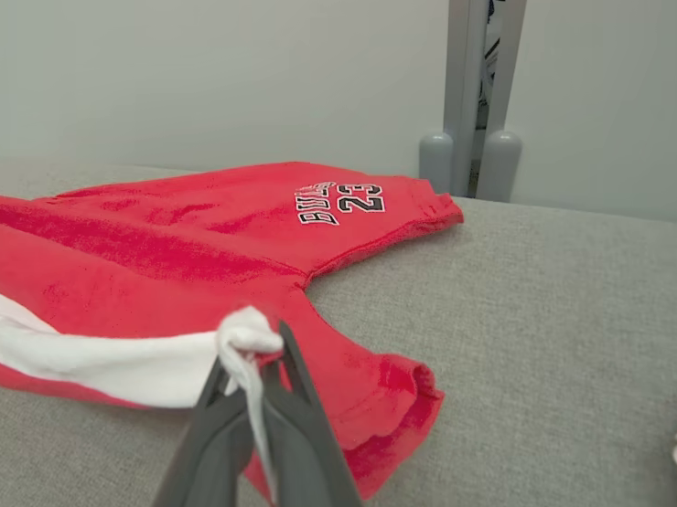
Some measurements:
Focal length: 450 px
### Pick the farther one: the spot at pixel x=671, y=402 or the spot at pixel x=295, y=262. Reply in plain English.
The spot at pixel x=295, y=262 is deeper.

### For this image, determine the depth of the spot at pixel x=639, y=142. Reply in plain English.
Looks like 52.8 cm.

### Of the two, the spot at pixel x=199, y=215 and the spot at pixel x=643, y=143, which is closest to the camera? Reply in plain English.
The spot at pixel x=199, y=215 is closer.

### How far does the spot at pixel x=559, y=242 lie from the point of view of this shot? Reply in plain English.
About 28.5 cm.

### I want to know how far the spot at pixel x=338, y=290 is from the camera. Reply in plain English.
26.6 cm or so.

